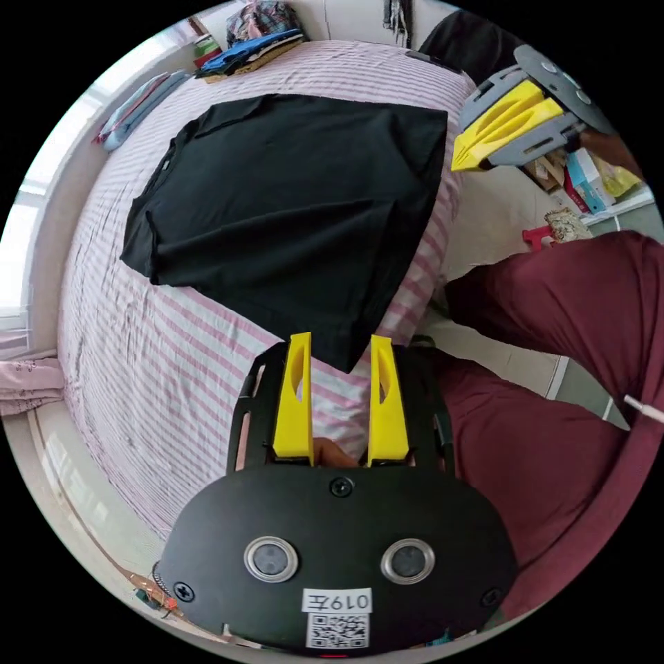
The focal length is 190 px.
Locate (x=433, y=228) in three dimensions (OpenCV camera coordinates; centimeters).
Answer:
(13.7, -14.9, 22.5)

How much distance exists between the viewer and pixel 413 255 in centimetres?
22.2

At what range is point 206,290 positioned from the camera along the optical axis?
26.7 centimetres

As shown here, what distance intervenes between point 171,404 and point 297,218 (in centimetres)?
42.6

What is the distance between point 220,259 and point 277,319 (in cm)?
13.9

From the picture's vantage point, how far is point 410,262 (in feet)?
0.73

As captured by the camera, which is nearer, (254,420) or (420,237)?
(254,420)

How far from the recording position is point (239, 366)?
27.5cm

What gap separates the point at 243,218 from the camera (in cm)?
24.7

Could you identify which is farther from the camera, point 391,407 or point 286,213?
point 286,213

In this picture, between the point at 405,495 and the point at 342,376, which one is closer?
the point at 405,495

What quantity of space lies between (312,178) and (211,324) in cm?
27.2

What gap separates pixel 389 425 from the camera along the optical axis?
70mm

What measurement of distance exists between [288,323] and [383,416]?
20.1 cm

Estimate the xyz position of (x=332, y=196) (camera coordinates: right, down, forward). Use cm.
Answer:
(-0.3, -19.2, 22.6)

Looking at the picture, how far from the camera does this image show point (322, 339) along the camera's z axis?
0.24 metres

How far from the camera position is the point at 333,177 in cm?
22.4

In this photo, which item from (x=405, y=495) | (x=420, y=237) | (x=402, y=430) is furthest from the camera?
(x=420, y=237)

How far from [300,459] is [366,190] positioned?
0.959 feet

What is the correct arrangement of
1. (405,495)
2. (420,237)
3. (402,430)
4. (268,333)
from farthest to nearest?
(268,333) > (420,237) > (402,430) > (405,495)

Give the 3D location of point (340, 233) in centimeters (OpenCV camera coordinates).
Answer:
(0.7, -13.1, 22.8)

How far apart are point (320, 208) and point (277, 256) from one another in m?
0.09

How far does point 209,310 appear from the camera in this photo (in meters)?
0.27
